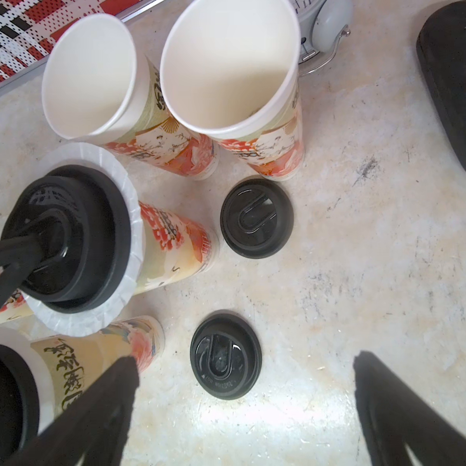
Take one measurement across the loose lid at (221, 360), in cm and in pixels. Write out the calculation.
Actual size ≈ 8.6 cm
Edge pixels: (199, 383), (253, 329)
Size in the image = √((253 - 199)² + (383 - 329)²) = 76 px
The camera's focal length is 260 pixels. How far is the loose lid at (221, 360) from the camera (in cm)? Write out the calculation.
Distance = focal length · actual size / size in the image = 260 · 8.6 / 76 = 29.4 cm
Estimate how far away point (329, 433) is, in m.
0.275
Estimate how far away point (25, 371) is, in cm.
18.6
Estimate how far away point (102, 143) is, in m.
0.198
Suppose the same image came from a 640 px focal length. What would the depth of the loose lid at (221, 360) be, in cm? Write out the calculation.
Distance = focal length · actual size / size in the image = 640 · 8.6 / 76 = 72.4 cm
